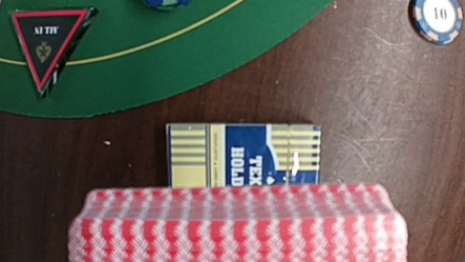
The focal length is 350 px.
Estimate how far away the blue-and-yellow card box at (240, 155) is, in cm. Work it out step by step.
Real size ≈ 8.9 cm
Edges: (168, 155), (319, 155)
Size in the image = 319 − 168 = 151 px
Depth = focal length × real size / size in the image = 350 × 8.9 / 151 = 20.6 cm
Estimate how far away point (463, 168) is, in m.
0.226
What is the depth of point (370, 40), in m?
0.212
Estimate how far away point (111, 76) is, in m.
0.215
